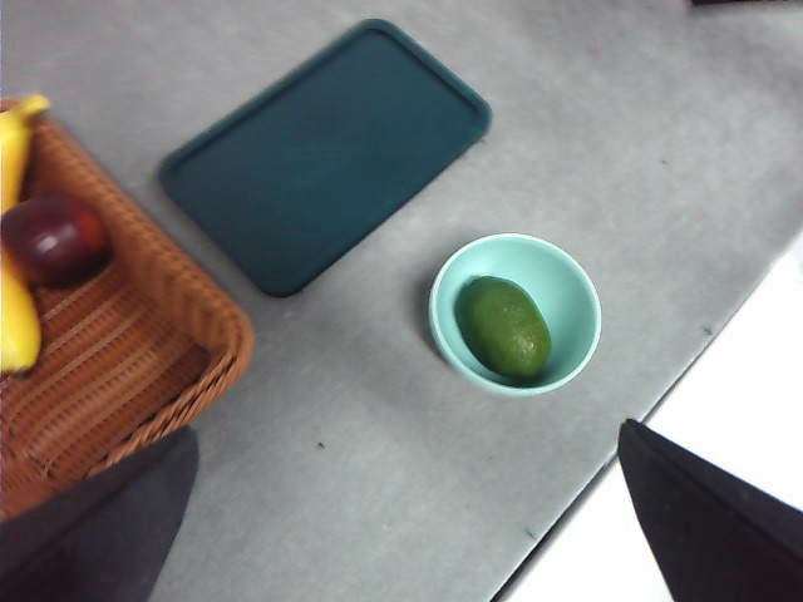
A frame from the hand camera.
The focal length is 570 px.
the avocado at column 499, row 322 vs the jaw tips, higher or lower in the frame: Higher
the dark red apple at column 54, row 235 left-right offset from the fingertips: Left by 24 cm
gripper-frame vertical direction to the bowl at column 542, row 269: Down
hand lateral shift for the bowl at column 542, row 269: Right by 10 cm
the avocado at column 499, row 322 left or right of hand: Right
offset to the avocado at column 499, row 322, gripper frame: Right by 6 cm; down by 8 cm; forward by 27 cm
